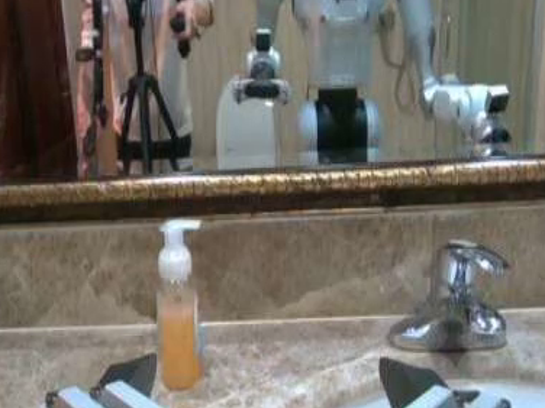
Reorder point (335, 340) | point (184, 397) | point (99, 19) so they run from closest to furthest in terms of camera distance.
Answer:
point (184, 397) < point (335, 340) < point (99, 19)

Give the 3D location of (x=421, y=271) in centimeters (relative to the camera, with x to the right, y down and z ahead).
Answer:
(21.7, 7.5, 70.7)

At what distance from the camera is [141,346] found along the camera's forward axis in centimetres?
65.6

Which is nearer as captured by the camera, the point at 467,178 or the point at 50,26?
the point at 467,178

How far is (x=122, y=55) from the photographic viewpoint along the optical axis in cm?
172.4

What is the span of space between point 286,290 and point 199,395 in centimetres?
19.5

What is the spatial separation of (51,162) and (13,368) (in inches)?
58.97

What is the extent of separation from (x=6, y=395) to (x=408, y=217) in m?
0.565

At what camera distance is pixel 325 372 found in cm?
60.4

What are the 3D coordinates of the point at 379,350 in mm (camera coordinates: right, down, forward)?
(143, 150, 644)

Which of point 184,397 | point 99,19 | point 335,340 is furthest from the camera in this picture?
point 99,19

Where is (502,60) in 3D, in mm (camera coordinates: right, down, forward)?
(1190, -564, 2521)

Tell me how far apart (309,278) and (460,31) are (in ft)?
7.212

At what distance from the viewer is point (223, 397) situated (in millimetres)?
560

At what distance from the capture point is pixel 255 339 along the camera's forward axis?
67.1 cm

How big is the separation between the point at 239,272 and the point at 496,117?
0.431m

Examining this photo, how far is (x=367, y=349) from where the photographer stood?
647 millimetres

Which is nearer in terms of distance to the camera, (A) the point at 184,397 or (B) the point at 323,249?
(A) the point at 184,397

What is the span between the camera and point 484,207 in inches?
27.24

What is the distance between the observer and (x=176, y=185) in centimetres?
65.1

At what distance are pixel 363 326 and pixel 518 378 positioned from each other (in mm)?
202

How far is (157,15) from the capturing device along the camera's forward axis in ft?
5.760
